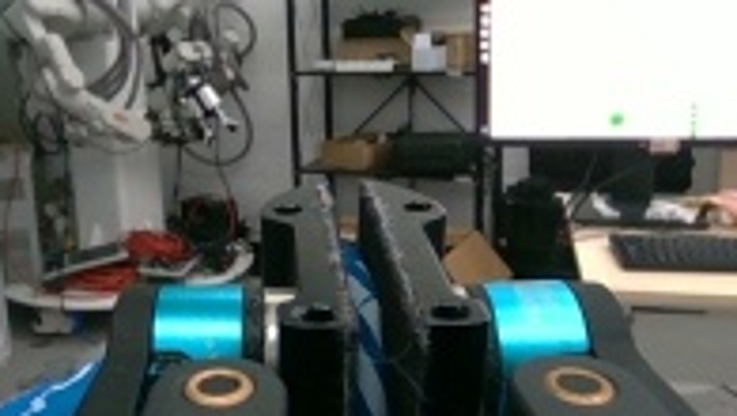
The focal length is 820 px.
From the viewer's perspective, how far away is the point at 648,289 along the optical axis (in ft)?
4.283

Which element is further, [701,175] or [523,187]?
[523,187]

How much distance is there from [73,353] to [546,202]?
165.9 cm

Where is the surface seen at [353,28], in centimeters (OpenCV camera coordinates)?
(-6.6, -68.7, 317.4)

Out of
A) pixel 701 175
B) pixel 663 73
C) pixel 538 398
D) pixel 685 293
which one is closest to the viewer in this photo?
pixel 538 398

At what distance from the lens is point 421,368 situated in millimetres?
84

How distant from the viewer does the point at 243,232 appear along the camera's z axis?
351.4 centimetres

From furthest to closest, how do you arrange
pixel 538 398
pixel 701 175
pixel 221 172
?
pixel 221 172 → pixel 701 175 → pixel 538 398

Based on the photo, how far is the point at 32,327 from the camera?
279.6 centimetres

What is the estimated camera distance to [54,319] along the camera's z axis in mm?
2773

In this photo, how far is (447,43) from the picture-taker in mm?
3043

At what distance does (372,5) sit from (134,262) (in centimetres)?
137.5

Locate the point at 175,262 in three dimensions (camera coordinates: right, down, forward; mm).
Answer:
(-694, 198, 2891)

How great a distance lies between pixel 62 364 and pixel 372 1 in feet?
5.960

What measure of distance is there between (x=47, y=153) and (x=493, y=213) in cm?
169.6

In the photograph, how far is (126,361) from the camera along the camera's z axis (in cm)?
8.1

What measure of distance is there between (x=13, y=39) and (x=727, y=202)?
2164 millimetres

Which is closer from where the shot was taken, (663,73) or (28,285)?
(663,73)

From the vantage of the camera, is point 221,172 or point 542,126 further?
point 221,172

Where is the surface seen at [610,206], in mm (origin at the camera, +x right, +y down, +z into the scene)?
(472, -3, 1707)

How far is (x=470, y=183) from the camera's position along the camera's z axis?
3223 mm

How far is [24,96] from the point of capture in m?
2.810

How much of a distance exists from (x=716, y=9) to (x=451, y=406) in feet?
5.296
